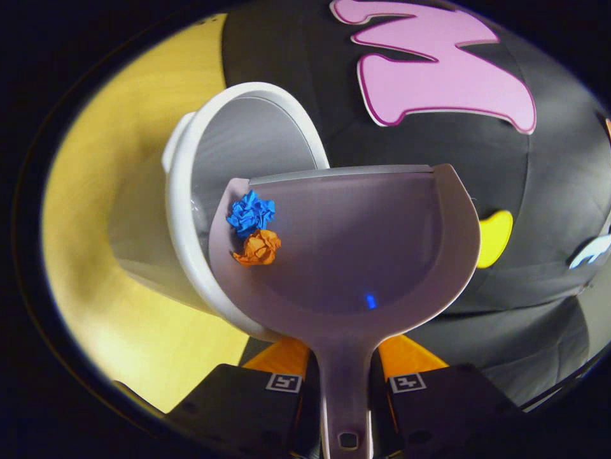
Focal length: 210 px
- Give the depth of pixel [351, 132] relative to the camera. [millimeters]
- around 386 millimeters
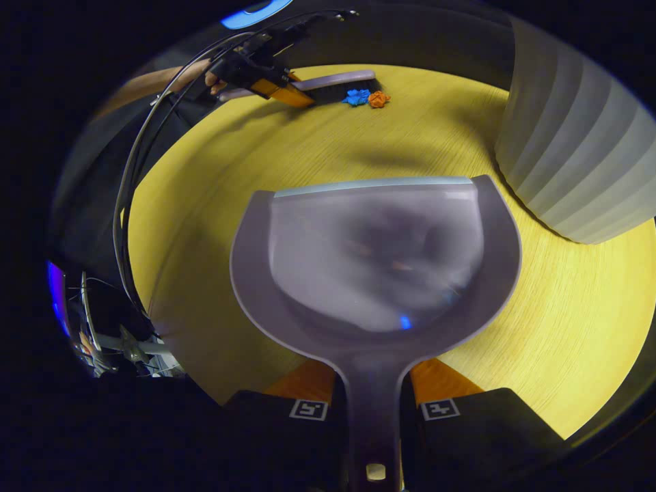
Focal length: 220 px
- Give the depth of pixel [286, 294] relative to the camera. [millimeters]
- around 172 millimeters
